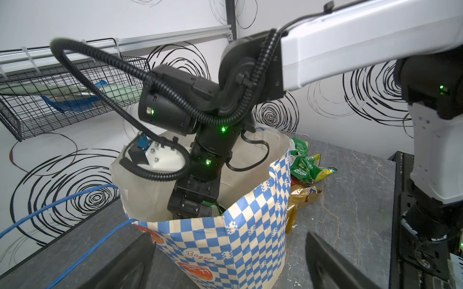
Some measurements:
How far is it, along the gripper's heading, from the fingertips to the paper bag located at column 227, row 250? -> around 4.9 cm
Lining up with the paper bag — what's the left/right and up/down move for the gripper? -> 0.1 cm left and 8.5 cm down
